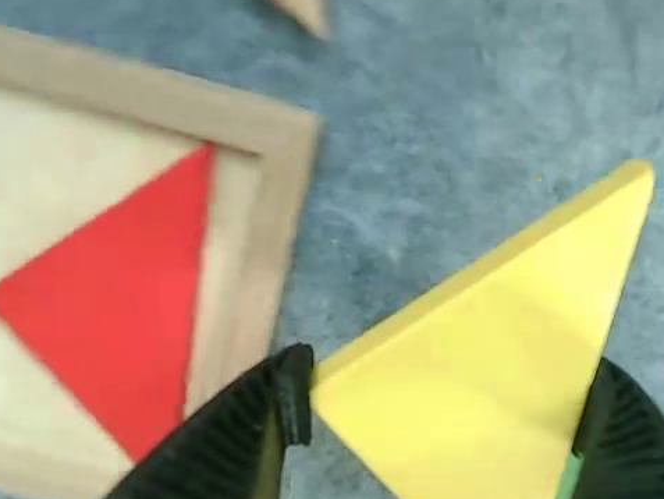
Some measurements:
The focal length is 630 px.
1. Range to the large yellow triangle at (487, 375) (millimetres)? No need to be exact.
109mm.
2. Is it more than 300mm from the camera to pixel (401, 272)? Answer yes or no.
No
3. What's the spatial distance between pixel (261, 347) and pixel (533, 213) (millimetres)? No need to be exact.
Best guess: 73mm.
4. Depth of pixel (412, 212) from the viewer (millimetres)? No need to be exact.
The camera is 147mm from pixel (412, 212).
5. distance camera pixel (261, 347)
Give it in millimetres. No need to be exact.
Approximately 155mm.
